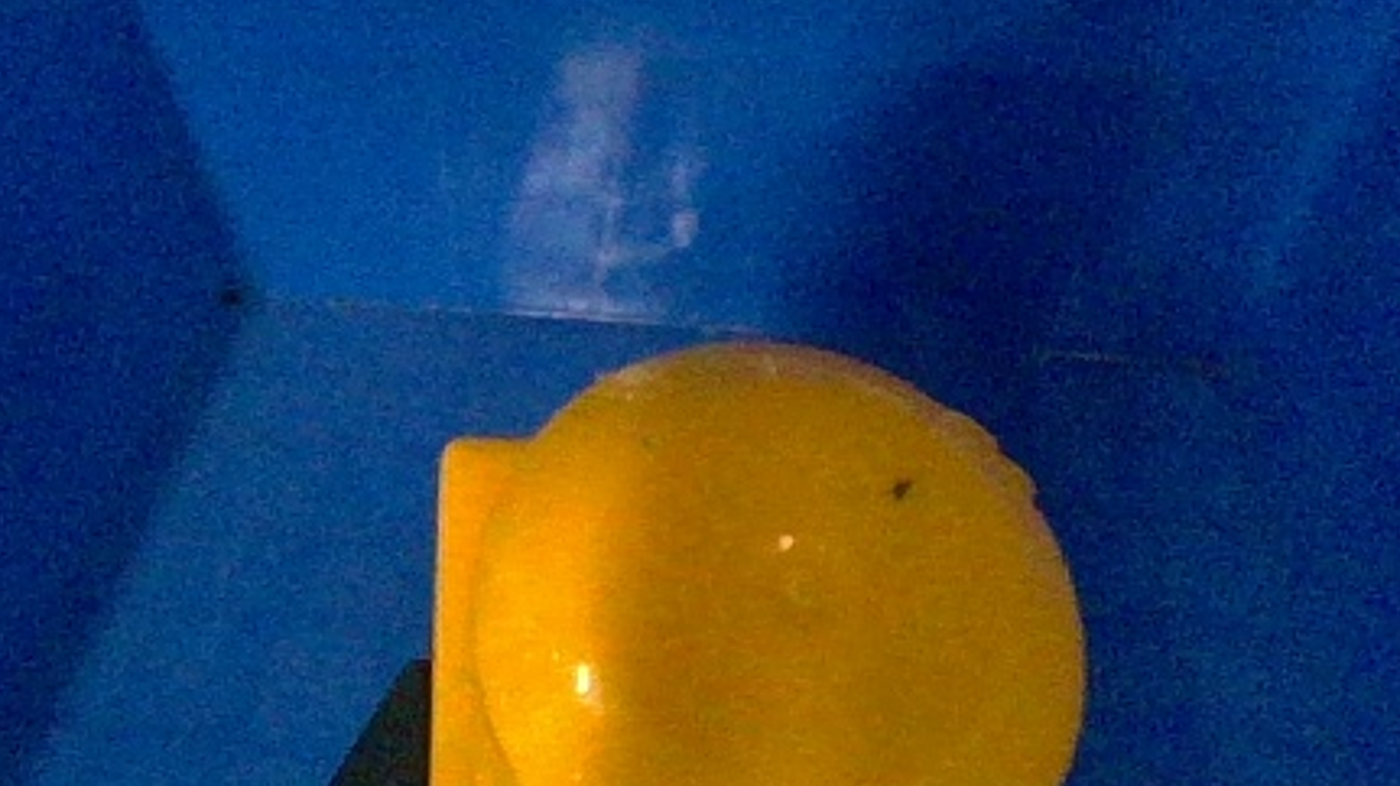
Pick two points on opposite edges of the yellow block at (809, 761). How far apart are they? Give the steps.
Actual size ≈ 3.3 cm
Edges: (432, 753), (1066, 767)
Size in the image = √((1066 − 432)² + (767 − 753)²) = 634 px
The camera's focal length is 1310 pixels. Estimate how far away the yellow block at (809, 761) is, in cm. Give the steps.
Distance from the camera = focal length × actual size ÷ size in the image = 1310 × 3.3 ÷ 634 = 6.8 cm
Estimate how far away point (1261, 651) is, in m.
0.31
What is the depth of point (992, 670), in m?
0.07
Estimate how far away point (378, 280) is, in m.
0.41
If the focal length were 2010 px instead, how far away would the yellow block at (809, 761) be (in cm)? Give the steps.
Distance from the camera = focal length × actual size ÷ size in the image = 2010 × 3.3 ÷ 634 = 10.5 cm
